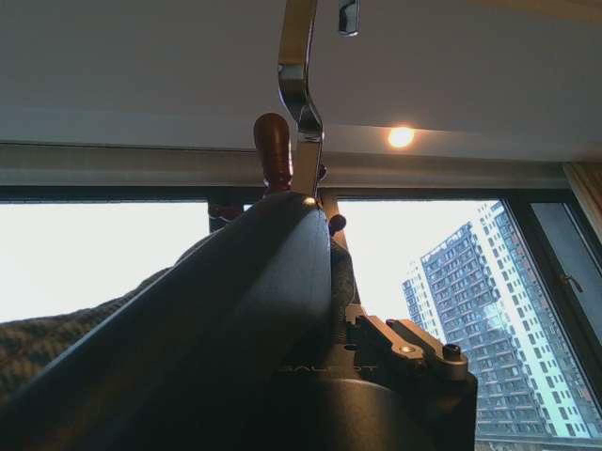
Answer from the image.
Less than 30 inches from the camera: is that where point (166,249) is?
nope
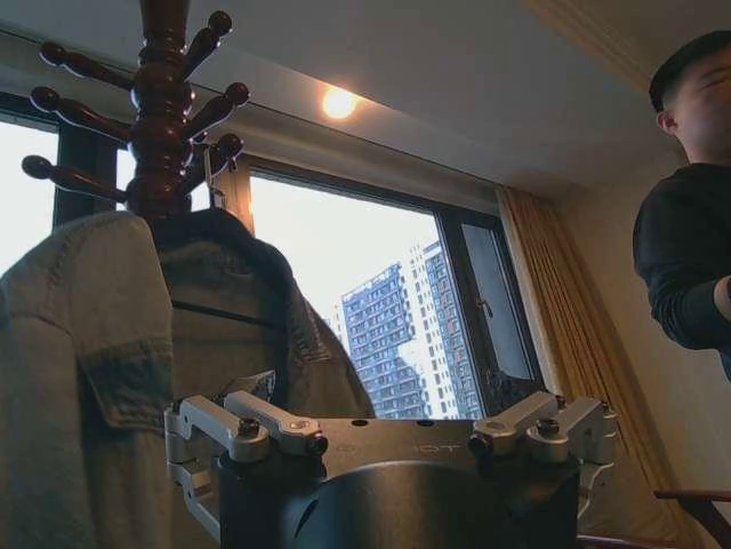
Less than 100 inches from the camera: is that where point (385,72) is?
yep
